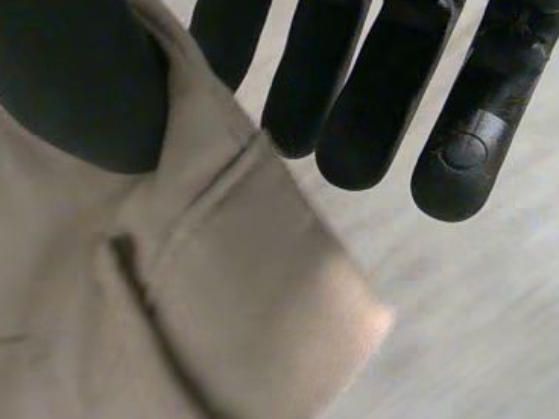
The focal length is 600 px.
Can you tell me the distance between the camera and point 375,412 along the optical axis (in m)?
0.55

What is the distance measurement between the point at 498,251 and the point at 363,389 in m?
0.19

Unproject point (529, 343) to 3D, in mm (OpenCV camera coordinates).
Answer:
(230, 124, 556)

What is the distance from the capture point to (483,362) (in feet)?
1.82

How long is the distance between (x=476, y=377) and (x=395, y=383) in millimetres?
73

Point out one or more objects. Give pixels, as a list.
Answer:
- narrow slit pocket (173,346)

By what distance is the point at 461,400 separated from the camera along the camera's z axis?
21.59 inches

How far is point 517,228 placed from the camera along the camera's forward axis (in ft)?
1.93

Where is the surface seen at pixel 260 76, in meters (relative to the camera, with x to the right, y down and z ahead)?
(-0.021, -0.147, 0.663)

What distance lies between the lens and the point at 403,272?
23.17 inches

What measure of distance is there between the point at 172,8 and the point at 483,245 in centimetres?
44.5

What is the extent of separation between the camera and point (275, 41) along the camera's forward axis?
2.206ft

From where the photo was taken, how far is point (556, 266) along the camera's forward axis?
1.880 ft

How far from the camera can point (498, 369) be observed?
553 mm

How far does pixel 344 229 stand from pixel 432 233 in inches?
3.42
